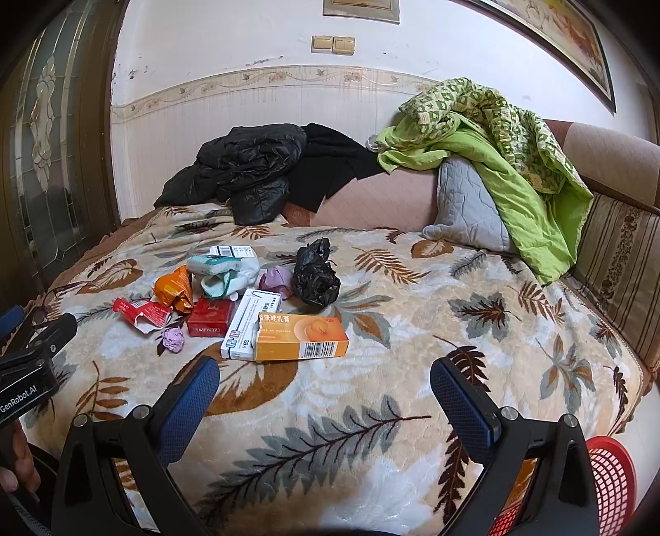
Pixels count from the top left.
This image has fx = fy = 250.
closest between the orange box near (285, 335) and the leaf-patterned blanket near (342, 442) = leaf-patterned blanket
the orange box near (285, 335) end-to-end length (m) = 0.100
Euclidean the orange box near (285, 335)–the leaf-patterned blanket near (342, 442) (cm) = 12.6
